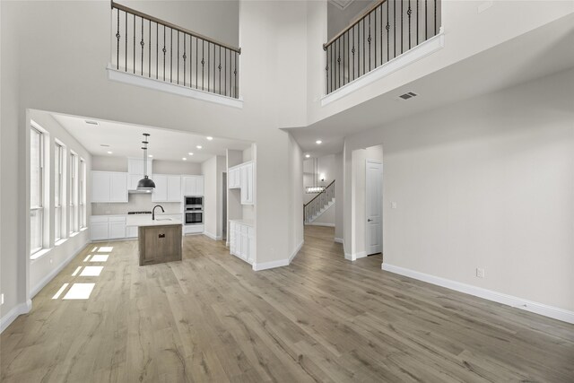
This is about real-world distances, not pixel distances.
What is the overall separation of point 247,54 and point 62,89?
10.00 ft

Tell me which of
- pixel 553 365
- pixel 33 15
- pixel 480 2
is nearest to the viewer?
pixel 553 365

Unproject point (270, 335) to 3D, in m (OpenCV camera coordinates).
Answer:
(-0.18, 1.52, 2.52)

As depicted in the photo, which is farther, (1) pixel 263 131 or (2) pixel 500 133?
(1) pixel 263 131

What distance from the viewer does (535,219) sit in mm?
2994

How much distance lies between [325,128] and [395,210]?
2206mm

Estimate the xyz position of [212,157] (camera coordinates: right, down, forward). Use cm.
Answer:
(-270, -123, 859)

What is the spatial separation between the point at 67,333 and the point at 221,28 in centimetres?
699

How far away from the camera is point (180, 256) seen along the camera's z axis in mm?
5625

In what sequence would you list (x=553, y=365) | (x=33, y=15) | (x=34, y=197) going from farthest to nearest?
(x=34, y=197) > (x=33, y=15) > (x=553, y=365)

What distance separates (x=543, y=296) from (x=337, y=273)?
276 centimetres

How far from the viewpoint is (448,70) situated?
9.05ft

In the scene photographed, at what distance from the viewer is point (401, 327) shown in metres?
2.65

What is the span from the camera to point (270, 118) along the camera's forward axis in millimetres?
4949

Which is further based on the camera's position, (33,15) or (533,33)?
(33,15)

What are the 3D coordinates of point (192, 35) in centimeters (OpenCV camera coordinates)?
(-168, -277, 421)

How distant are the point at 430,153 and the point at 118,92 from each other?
16.5 feet

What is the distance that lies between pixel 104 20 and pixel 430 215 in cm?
589

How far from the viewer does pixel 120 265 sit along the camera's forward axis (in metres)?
5.22

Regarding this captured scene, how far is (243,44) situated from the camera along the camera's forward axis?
473 centimetres

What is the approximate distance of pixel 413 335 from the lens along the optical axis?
249 centimetres

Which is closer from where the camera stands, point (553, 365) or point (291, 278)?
point (553, 365)

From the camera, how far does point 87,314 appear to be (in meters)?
2.99
